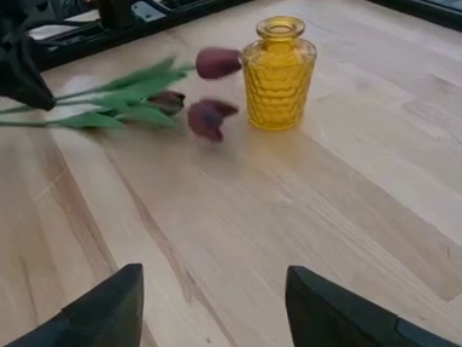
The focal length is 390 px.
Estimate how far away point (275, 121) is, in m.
0.41
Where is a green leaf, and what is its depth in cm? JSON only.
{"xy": [147, 114], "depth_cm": 45.2}
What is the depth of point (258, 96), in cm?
39.8
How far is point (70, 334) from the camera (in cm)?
6.5
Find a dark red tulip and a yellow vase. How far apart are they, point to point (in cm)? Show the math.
Dark red tulip: at (217, 63), depth ≈ 44.5 cm
Yellow vase: at (279, 57), depth ≈ 37.1 cm
Gap across the image ≈ 5.6 cm
Depth gap = 44.5 - 37.1 = 7.4 cm
Distance = √(gap across the image² + depth gap²) = √(5.6² + 7.4²) = 9.3 cm
